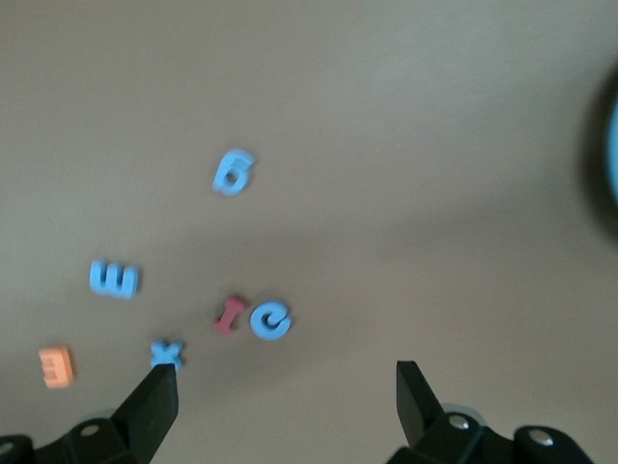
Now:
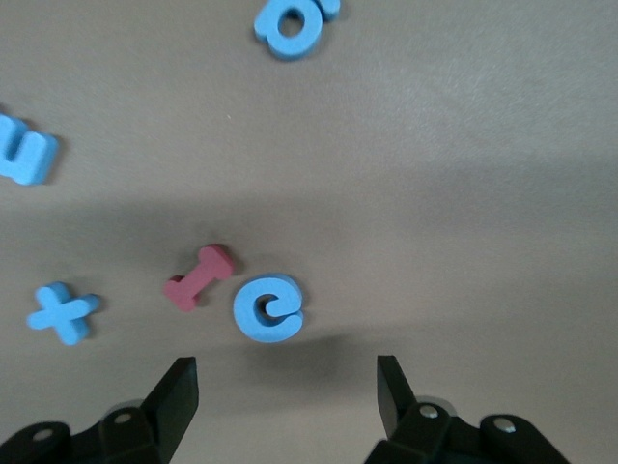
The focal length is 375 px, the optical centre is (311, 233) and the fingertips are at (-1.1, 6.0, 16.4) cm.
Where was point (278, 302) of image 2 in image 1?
[273, 315]
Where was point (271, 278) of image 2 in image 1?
[267, 303]
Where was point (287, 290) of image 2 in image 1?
[276, 307]
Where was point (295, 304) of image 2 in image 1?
[283, 313]
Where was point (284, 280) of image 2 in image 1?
[274, 302]
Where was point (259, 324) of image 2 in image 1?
[266, 330]
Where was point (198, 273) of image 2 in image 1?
[227, 313]
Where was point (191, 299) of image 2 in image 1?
[228, 328]
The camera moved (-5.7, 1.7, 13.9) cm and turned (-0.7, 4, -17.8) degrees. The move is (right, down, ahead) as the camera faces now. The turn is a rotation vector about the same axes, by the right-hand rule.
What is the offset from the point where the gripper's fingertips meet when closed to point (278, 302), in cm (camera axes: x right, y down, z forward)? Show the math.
Match in image 1: (273, 315)
Lens distortion: small
Corrected for the turn = (273, 315) rotated by (0.7, -4, 17.8) degrees = (224, 291)
Parallax in x = 224 - 278 = -54 px
Pixels from centre = 224 - 311 = -87 px
Depth = (focal length · move right - pixels from centre · move ahead) / parallax = (375 · (-5.7) - (-87) · 13.9) / (-54) = (-2137.5 - (-1209.3)) / (-54) = -928.2 / (-54) = 17.2 cm
Right of the camera = (x - centre x) · depth / focal length = (278 - 311) · 17.2 / 375 = -1.5 cm
Down from the camera = (y - centre y) · depth / focal length = (302 - 233) · 17.2 / 375 = 3.2 cm
Offset = (right, down, depth) - fingertips = (-1.5, 3.2, 17.2) - (-1.1, 6.0, 16.4) = (-0.4, -2.8, 0.8) cm
Between the fingers? no
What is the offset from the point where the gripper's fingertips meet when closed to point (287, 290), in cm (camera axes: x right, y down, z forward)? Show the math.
Match in image 1: (276, 307)
Lens distortion: small
Corrected for the turn = (276, 307) rotated by (0.7, -4, 17.8) degrees = (229, 285)
Parallax in x = 229 - 287 = -58 px
Pixels from centre = 229 - 311 = -82 px
Depth = (focal length · move right - pixels from centre · move ahead) / parallax = (375 · (-5.7) - (-82) · 13.9) / (-58) = (-2137.5 - (-1139.8)) / (-58) = -997.7 / (-58) = 17.2 cm
Right of the camera = (x - centre x) · depth / focal length = (287 - 311) · 17.2 / 375 = -1.1 cm
Down from the camera = (y - centre y) · depth / focal length = (290 - 233) · 17.2 / 375 = 2.6 cm
Offset = (right, down, depth) - fingertips = (-1.1, 2.6, 17.2) - (-1.1, 6.0, 16.4) = (0.0, -3.4, 0.8) cm
Between the fingers? no
